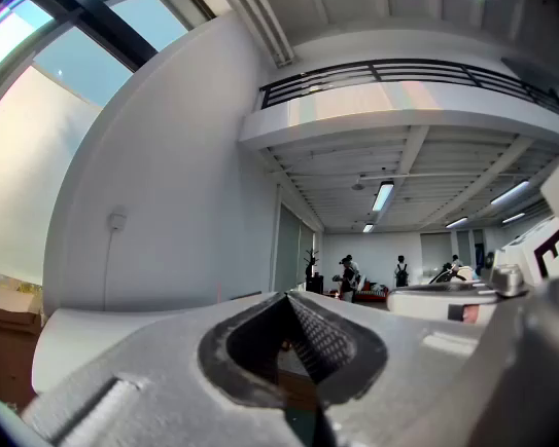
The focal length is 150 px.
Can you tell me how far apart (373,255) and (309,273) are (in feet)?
8.147

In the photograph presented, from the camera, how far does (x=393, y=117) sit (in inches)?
38.67

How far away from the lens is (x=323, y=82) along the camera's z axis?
4.990 feet

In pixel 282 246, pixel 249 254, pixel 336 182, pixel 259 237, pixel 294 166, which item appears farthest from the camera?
pixel 282 246

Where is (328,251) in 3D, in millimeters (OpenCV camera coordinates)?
(1630, 929, 4952)

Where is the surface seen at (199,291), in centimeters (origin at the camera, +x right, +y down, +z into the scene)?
(-66.3, 56.0, 115.5)

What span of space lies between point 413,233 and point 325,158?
4297mm

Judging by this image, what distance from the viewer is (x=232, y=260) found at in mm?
1543

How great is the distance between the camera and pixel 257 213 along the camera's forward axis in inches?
79.19

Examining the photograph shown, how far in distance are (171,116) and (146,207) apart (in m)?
0.697

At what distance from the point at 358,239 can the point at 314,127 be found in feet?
14.203

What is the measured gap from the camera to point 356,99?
1083mm

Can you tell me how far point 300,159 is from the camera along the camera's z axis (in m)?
2.167

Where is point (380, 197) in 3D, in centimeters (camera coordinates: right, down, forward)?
(173.2, -44.1, 235.4)

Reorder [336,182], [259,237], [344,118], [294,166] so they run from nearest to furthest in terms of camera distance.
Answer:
1. [344,118]
2. [259,237]
3. [294,166]
4. [336,182]

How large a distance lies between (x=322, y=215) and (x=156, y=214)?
416.8 centimetres

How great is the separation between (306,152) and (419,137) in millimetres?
1399

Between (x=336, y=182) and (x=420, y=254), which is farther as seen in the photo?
(x=420, y=254)

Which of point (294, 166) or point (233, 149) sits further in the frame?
point (294, 166)

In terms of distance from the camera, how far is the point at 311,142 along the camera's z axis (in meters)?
1.805

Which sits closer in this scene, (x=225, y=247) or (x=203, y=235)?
(x=203, y=235)

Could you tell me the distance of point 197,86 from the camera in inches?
40.63

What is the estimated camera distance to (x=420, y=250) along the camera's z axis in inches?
149.86
